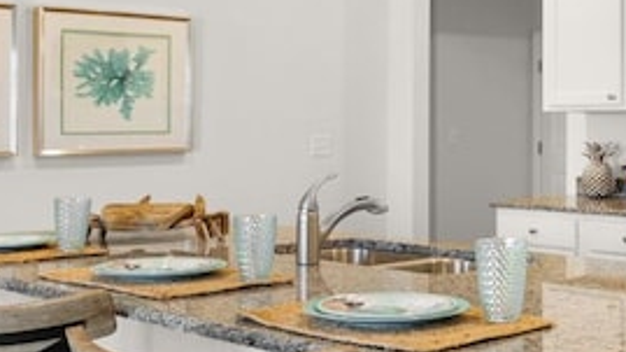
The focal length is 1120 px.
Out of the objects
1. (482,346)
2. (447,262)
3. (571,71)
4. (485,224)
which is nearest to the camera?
(482,346)

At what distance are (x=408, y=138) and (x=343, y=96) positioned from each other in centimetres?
47

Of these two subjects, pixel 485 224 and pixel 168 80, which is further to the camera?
pixel 485 224

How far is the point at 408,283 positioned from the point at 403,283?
0.01 meters

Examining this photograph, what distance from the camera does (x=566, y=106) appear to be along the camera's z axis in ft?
17.2

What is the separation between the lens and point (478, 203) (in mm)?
8037

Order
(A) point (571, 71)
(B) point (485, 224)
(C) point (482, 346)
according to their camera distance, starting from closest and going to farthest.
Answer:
(C) point (482, 346) → (A) point (571, 71) → (B) point (485, 224)

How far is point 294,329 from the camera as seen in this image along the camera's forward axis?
1.95 metres

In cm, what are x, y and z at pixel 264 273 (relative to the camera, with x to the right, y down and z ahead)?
(-10, 21, 250)

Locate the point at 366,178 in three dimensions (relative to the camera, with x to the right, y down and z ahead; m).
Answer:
(0.31, 0.01, 6.51)

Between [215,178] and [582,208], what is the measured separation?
1963mm

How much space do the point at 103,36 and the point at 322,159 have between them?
4.78ft

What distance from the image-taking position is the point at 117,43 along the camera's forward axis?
545cm

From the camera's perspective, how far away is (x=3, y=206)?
5184mm

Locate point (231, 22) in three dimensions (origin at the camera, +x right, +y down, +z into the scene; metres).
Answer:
(-0.42, -0.80, 5.88)

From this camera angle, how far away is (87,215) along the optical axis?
10.5 ft

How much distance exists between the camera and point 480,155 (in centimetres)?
809

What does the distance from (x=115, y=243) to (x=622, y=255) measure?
2287 millimetres

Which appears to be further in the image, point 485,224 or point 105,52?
point 485,224

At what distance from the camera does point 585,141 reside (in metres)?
5.56

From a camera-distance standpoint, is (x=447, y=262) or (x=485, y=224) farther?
(x=485, y=224)

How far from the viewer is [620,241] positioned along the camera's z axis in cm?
466

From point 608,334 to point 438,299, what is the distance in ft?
1.17
